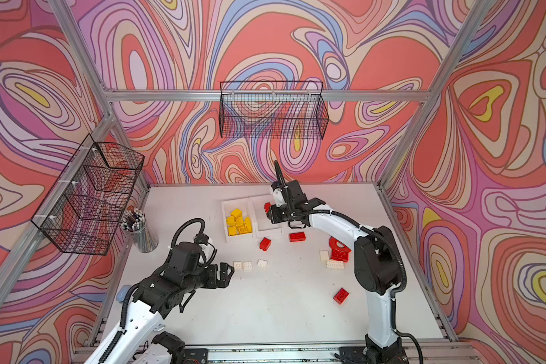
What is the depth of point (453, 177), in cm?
84.1
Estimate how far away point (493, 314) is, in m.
0.693
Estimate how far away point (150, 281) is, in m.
0.527
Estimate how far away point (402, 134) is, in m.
1.084
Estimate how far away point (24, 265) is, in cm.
57.0
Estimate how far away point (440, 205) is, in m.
0.896
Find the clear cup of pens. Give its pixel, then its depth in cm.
(133, 221), 88.5 cm
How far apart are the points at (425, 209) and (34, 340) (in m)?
1.318
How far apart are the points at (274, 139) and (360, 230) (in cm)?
66.3
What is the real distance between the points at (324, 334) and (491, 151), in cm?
74.1
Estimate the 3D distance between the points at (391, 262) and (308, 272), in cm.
41.4
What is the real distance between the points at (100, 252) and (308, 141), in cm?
90.8
